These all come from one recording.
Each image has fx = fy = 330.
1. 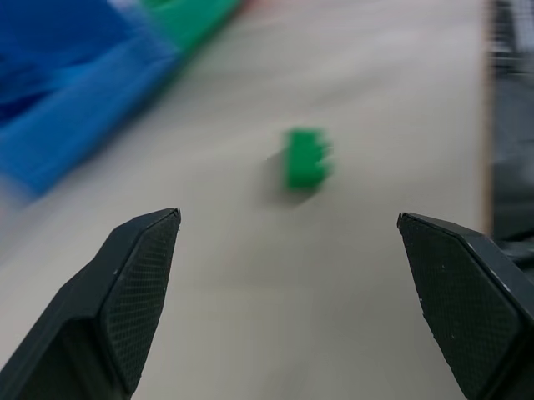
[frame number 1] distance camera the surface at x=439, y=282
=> 78 mm
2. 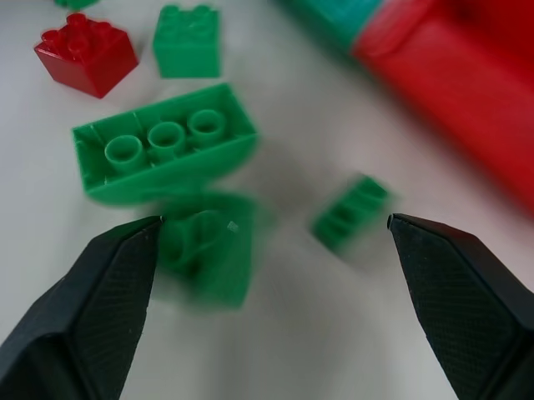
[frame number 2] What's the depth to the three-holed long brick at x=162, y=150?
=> 112 mm
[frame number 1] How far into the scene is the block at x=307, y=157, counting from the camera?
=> 171 mm
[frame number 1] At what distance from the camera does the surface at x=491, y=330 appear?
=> 61 mm
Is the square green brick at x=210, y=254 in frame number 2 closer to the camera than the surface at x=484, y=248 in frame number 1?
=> no
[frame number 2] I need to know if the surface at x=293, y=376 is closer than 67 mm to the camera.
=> no
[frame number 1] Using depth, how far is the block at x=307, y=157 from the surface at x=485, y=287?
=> 117 mm
